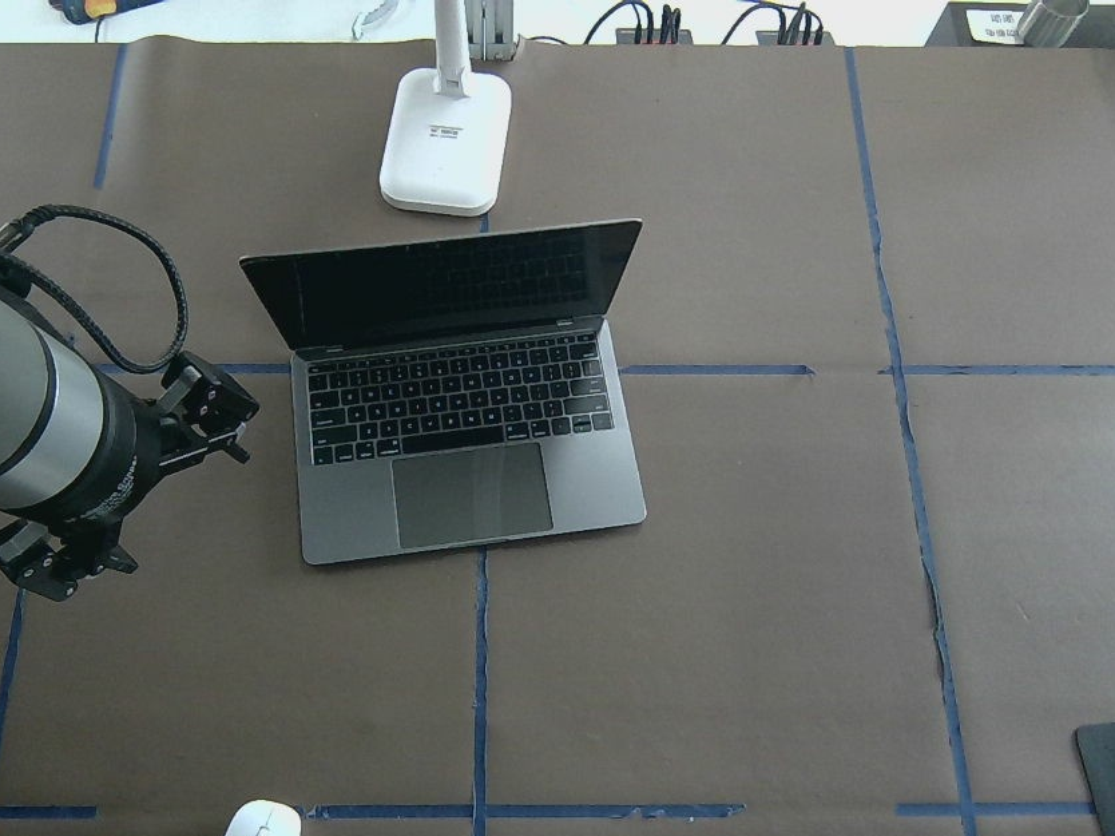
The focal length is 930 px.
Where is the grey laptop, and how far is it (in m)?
(376, 337), 0.895 m
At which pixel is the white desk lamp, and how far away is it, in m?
(444, 147), 0.966 m
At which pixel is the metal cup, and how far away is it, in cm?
(1050, 23), 107.5 cm
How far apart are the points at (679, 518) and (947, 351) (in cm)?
31.8
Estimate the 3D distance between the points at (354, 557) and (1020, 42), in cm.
94.1
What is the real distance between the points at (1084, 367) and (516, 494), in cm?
56.4
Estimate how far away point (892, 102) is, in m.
1.016
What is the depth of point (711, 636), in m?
0.812
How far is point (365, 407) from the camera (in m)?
0.868
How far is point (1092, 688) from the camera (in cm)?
79.3
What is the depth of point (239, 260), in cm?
90.7
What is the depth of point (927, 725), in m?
0.786
